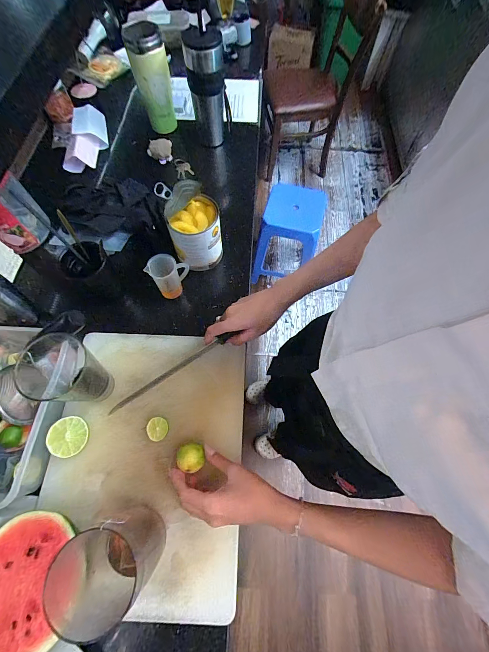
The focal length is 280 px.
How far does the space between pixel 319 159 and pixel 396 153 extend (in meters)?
0.587

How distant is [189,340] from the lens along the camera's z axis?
0.518m

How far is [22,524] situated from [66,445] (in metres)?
0.097

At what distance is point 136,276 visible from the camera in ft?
1.919

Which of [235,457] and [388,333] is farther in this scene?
[235,457]

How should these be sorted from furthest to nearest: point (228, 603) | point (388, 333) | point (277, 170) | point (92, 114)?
point (277, 170) > point (92, 114) > point (228, 603) > point (388, 333)

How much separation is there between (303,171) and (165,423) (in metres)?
2.036

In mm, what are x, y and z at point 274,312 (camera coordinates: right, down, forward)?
(47, -22, 440)

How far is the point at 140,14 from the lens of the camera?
34.11 inches

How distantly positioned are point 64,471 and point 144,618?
0.222 meters

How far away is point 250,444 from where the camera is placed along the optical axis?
1235 millimetres

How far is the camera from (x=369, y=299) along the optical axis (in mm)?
253

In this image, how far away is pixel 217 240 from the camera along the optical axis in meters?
0.549

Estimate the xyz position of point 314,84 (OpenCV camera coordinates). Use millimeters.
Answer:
(374, -1293, 1498)

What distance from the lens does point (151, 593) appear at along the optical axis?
37.4cm

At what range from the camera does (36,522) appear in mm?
351

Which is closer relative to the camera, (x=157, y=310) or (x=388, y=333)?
(x=388, y=333)

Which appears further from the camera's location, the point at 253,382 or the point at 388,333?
the point at 253,382

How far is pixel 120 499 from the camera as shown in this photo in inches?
16.34

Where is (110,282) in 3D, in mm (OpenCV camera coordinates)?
(-276, -89, 575)

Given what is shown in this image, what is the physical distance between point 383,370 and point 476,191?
13.5cm

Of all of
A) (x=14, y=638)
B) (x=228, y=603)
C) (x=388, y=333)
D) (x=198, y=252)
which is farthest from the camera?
(x=198, y=252)

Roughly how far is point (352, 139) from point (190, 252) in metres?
2.198
